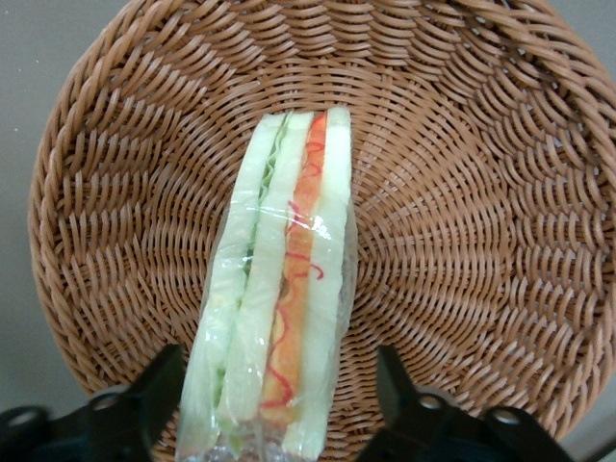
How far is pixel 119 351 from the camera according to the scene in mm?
217

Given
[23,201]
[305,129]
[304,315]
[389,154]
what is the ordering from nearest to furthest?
[304,315] < [305,129] < [389,154] < [23,201]

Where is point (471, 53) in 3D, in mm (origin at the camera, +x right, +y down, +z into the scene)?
(72, -82, 166)

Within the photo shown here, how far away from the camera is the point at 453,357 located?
227 mm

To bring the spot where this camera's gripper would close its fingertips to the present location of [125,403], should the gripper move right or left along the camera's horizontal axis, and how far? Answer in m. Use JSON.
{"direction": "left", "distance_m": 0.043}

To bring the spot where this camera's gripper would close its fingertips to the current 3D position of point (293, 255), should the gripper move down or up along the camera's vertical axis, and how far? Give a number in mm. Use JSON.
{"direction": "up", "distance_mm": 45}

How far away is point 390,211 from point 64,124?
16.7 cm

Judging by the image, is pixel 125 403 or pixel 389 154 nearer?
pixel 125 403

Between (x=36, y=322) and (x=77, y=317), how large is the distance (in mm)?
92

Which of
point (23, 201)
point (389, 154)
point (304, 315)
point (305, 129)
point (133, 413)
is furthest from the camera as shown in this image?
point (23, 201)

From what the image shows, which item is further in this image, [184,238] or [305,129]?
[184,238]

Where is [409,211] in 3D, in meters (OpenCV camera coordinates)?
(0.055, -0.014, 0.208)

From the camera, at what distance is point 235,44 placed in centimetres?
18.2

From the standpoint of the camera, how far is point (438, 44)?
17.0 centimetres

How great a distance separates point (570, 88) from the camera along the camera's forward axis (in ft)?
0.486

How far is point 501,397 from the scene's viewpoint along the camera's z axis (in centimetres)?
20.3

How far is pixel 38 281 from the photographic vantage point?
194 mm

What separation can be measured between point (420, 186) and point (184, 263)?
145 millimetres

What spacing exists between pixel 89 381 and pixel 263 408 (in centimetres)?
13.8

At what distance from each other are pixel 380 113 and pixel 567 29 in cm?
8.4

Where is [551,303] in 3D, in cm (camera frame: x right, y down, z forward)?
(12.5, 3.5, 19.3)

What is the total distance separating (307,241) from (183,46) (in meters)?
0.113

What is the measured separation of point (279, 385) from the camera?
11.9cm

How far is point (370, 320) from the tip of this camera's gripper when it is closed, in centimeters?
7.9

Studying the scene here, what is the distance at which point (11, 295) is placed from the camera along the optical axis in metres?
0.258

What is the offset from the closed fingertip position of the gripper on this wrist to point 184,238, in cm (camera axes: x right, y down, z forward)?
(-6.3, -5.1, 5.9)

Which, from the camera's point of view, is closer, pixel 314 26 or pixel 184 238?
pixel 314 26
